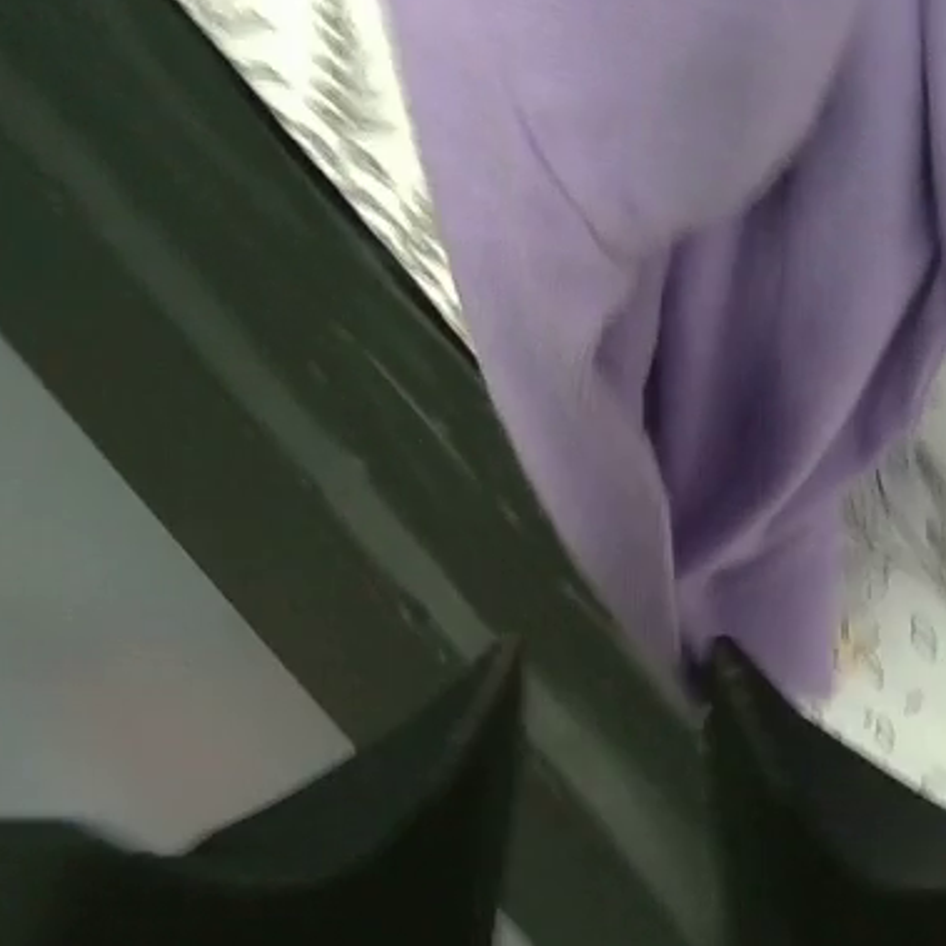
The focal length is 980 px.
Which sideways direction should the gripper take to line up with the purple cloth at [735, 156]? right
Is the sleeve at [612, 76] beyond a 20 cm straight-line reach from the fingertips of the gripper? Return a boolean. false
